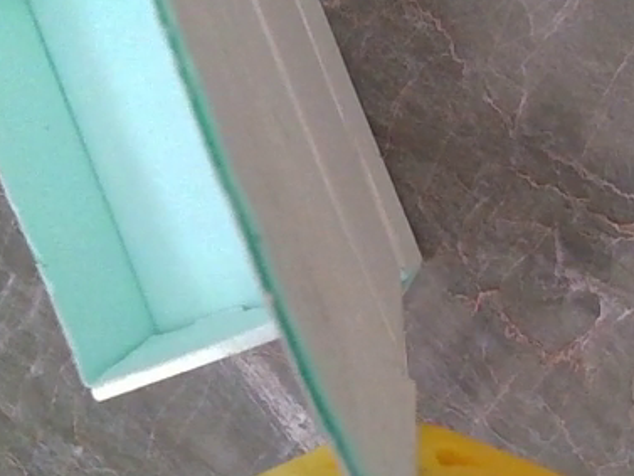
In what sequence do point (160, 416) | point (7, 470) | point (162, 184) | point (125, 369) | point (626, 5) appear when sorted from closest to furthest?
point (626, 5), point (125, 369), point (162, 184), point (160, 416), point (7, 470)

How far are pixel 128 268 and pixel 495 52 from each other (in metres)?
0.14

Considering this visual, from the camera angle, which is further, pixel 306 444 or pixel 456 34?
pixel 306 444

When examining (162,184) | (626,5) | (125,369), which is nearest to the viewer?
(626,5)

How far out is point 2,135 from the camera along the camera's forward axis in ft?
0.72

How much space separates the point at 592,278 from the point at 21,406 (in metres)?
0.22

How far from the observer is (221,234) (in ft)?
0.76

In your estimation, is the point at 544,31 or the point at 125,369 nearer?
the point at 544,31

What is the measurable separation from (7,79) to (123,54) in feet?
0.12

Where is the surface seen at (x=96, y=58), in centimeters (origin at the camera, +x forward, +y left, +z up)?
(23.6, 7.6, 6.3)

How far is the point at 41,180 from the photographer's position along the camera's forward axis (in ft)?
0.73

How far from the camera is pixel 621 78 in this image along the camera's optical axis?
0.621 feet

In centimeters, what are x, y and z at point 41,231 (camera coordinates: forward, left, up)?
(21.7, 8.5, 0.2)

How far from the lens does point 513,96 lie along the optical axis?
7.88 inches

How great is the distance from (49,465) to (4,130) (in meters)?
0.14

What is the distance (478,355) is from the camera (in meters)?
0.22

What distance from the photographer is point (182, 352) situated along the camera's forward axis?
20.7cm

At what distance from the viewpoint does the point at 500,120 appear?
202 millimetres

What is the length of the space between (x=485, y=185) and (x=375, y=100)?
46mm

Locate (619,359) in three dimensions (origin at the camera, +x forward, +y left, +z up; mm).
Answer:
(201, -97, -39)

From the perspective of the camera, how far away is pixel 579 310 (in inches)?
8.00

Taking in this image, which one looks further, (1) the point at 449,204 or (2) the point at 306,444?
(2) the point at 306,444

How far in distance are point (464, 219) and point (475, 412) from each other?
6.6 centimetres
